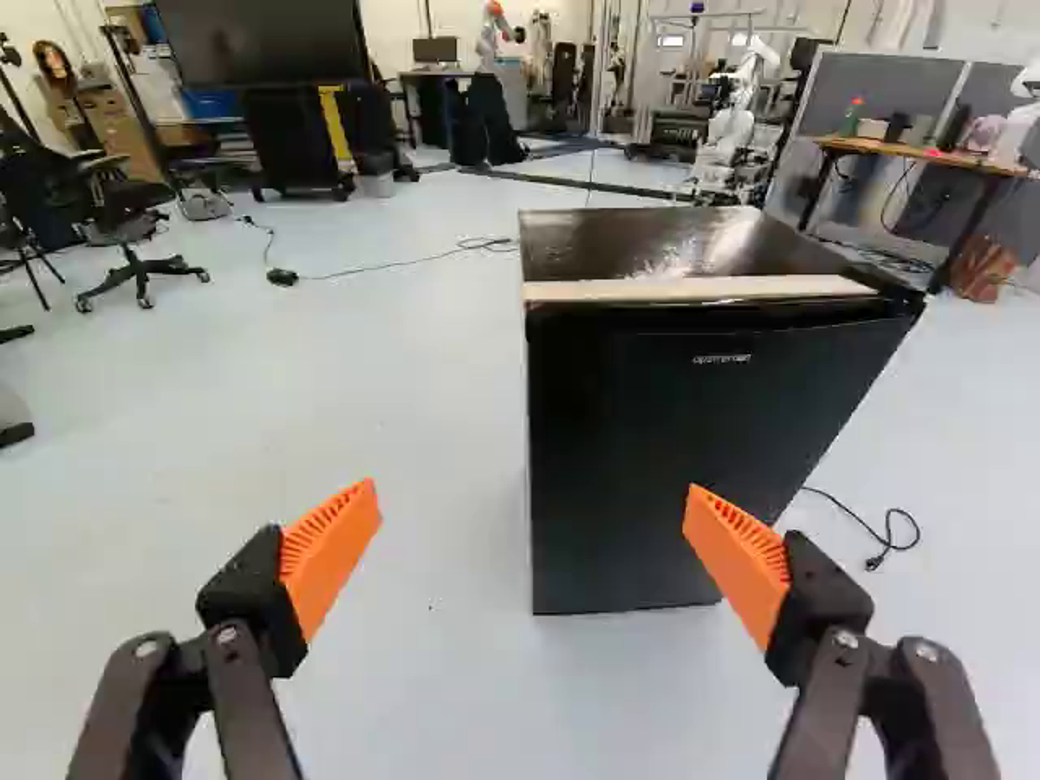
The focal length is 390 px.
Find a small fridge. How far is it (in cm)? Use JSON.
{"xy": [689, 433], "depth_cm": 54.2}
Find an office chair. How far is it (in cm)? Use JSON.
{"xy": [138, 262], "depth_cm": 213.9}
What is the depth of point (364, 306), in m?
2.101
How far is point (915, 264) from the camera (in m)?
2.606
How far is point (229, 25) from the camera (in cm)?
261.1
